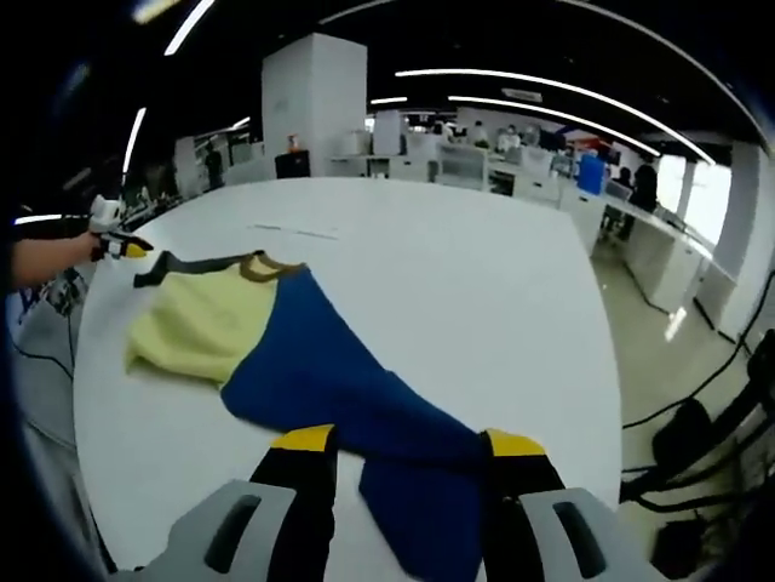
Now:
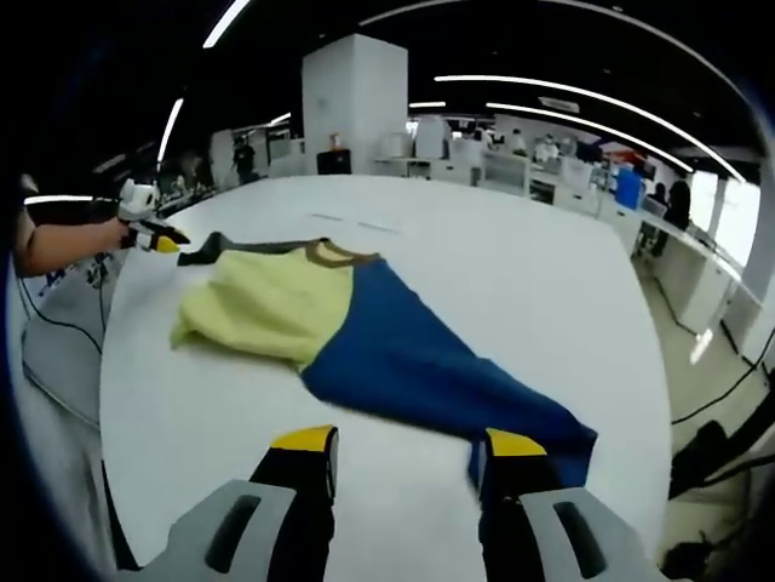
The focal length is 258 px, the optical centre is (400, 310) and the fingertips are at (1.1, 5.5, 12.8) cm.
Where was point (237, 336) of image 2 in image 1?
[172, 359]
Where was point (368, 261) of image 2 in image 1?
[294, 272]
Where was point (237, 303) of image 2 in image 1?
[173, 327]
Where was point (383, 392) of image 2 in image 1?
[287, 409]
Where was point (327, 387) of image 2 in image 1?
[242, 406]
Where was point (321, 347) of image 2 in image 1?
[237, 366]
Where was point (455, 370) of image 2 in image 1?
[356, 385]
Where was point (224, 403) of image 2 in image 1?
[164, 422]
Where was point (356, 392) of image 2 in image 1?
[267, 410]
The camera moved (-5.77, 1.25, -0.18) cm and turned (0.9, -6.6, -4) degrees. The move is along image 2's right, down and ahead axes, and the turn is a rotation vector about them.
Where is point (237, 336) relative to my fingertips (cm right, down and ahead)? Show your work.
In image 1: (172, 359)
Lens distortion: too large to triangulate
Depth by eye: about 21.2 cm
Right of the camera: about -15.8 cm
Down from the camera: about 2.5 cm
From the fingertips = (right, down, depth) - fingertips = (-15.8, 2.5, 21.2) - (1.1, 5.5, 12.8) = (-16.9, -3.0, 8.4) cm
Between the fingers? no
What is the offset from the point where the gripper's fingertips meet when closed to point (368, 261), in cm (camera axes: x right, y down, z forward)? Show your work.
In image 1: (294, 272)
Lens distortion: too large to triangulate
Depth by eye: about 34.3 cm
Right of the camera: about -4.4 cm
Down from the camera: about -6.7 cm
From the fingertips = (right, down, depth) - fingertips = (-4.4, -6.7, 34.3) - (1.1, 5.5, 12.8) = (-5.5, -12.2, 21.5) cm
Between the fingers? no
